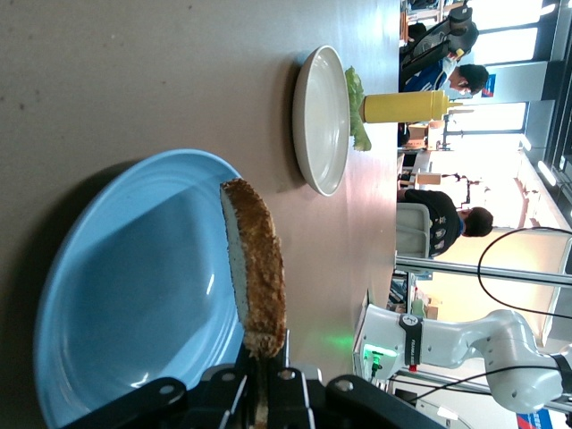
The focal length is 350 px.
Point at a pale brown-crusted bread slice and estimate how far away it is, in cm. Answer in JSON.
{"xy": [255, 256], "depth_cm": 12.9}
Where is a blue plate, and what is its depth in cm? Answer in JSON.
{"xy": [138, 308], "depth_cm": 21.4}
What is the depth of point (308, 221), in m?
0.508
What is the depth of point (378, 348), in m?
0.873
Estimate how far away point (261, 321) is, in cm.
12.9
